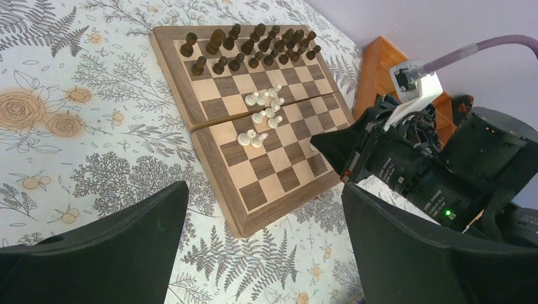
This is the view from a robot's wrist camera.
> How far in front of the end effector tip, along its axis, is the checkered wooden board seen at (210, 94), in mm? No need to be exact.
211 millimetres.
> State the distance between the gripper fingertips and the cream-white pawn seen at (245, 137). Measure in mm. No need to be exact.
216 millimetres.
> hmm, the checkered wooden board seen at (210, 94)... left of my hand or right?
Left.
